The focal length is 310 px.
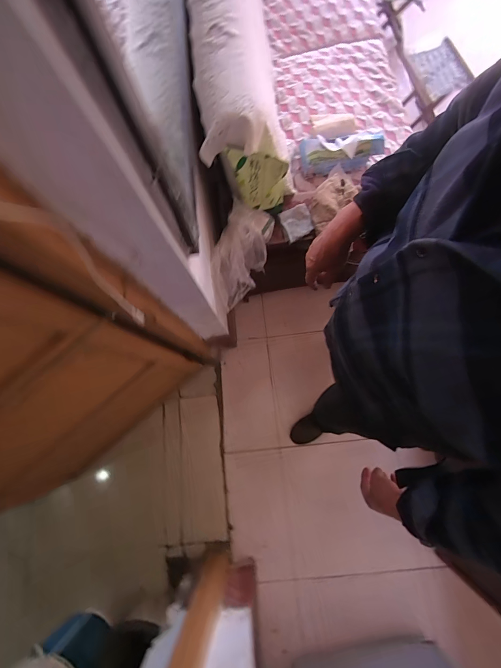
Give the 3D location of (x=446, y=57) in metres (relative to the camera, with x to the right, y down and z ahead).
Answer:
(0.940, -1.333, 1.433)

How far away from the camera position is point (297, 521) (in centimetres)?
131.9

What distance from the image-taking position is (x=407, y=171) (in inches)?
17.00

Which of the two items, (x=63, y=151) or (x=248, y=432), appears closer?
(x=63, y=151)

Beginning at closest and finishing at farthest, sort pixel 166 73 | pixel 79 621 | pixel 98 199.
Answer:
pixel 98 199 → pixel 166 73 → pixel 79 621

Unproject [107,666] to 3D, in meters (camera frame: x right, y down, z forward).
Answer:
(-0.495, 1.144, 1.104)

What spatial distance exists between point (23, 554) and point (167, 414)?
0.767m

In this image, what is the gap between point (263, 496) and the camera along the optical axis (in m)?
1.341

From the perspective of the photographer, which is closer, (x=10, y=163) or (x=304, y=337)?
(x=10, y=163)

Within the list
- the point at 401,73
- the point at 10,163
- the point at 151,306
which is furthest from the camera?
the point at 401,73

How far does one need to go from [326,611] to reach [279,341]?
1066mm

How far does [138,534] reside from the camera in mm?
1300

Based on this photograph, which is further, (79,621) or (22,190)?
(79,621)

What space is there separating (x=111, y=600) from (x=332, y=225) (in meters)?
1.530

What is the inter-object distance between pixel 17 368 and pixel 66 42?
49.1 cm

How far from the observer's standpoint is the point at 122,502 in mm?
1342

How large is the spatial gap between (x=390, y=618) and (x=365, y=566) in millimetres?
173

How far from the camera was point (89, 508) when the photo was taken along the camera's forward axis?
4.503 ft

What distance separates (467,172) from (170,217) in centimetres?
37.3

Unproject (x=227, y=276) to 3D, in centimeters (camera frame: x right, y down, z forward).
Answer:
(-7.1, -18.0, 94.5)

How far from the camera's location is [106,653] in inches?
44.28

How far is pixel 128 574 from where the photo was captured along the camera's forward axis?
1.237m

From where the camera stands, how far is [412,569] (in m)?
1.248
